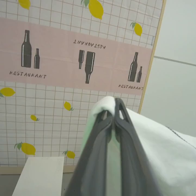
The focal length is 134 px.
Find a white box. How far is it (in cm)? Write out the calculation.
Pixel: (43, 174)
Endpoints: (20, 176), (62, 176)
Apparent size = 62 - 20 = 42 px
Actual size ≈ 21.5 cm
Depth = focal length × actual size / apparent size = 134 × 21.5 / 42 = 68.6 cm
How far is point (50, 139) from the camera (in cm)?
81.0
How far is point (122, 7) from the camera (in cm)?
71.6
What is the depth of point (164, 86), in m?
1.069
